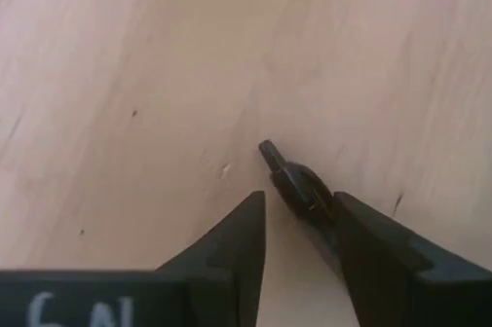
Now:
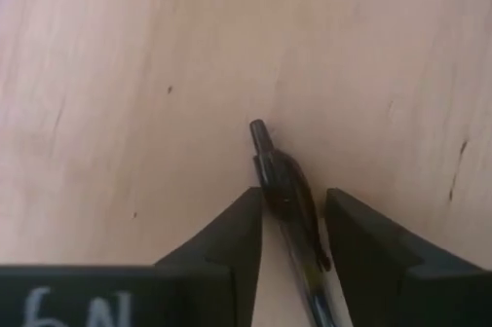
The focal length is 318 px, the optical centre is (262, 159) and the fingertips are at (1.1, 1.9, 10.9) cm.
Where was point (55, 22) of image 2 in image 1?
[26, 32]
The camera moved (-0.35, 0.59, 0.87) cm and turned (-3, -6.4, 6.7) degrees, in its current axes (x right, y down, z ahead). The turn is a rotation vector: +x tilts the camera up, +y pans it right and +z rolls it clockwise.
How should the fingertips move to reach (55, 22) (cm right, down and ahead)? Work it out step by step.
In image 1: (26, 32)
Lens distortion: small
With the camera's turn undone = (26, 32) rotated by (3, 6.4, -6.7) degrees = (60, 48)
Parallax in y = 48 - 22 = 26 px
Pixels from centre = 48 - 159 = -111 px
Depth = (focal length * move down - pixels from centre * move ahead) / parallax = (318 * 0.59 - (-111) * 0.87) / 26 = (187.62 - (-96.57)) / 26 = 284.19 / 26 = 10.9 cm
Right of the camera ≈ -7.2 cm
Down from the camera ≈ -4.8 cm
Offset = (right, down, depth) - fingertips = (-7.2, -4.8, 10.9) - (1.1, 1.9, 10.9) = (-8.3, -6.7, 0.0) cm
Between the fingers? no
